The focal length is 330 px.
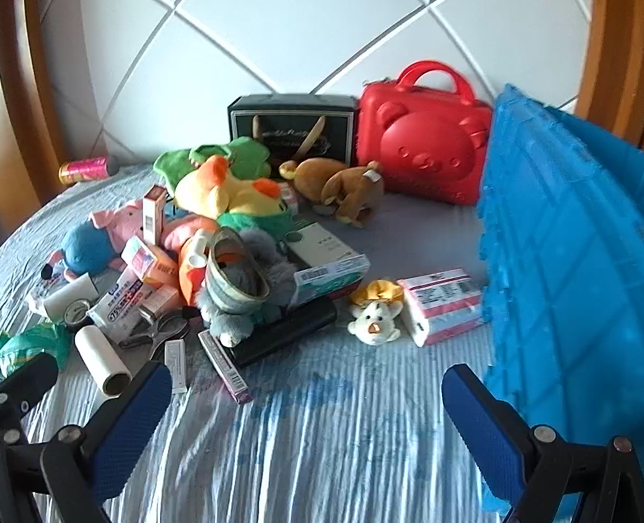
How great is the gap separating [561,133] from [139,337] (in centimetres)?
54.2

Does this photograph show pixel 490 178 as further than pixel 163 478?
Yes

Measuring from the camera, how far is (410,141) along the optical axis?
583 millimetres

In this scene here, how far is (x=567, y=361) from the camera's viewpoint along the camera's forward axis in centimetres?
14.6

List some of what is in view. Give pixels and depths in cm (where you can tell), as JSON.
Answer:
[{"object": "blue crate", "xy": [587, 257]}, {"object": "red bear case", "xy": [422, 151], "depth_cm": 58.7}]

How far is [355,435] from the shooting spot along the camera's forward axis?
32.0 cm

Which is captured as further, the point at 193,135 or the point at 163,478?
the point at 193,135

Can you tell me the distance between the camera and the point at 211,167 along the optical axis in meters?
0.402

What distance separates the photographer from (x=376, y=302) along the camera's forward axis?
402 millimetres

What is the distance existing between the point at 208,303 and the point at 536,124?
431 millimetres

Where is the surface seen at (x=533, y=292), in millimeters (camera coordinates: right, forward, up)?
(172, 225, -23)

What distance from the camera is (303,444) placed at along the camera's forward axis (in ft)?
1.015

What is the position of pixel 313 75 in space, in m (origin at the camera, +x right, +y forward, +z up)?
(-0.015, 0.679, 0.436)

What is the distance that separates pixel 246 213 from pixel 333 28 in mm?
505

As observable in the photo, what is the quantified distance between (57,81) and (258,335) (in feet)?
3.233

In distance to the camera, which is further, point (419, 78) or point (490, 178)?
point (419, 78)

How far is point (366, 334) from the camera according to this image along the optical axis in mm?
394

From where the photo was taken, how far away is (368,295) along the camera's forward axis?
1.442 ft
